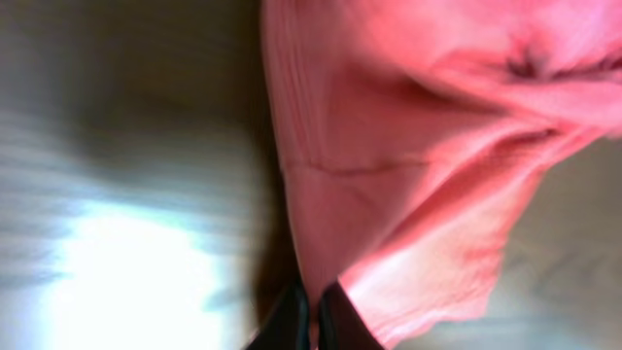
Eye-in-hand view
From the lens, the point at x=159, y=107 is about 0.12 metres away.
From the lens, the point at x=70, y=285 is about 0.13 metres away.
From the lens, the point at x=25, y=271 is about 0.12 metres away.
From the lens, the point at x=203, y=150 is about 0.14 metres away.
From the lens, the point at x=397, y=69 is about 0.16 metres away.
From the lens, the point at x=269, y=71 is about 0.13 metres away.
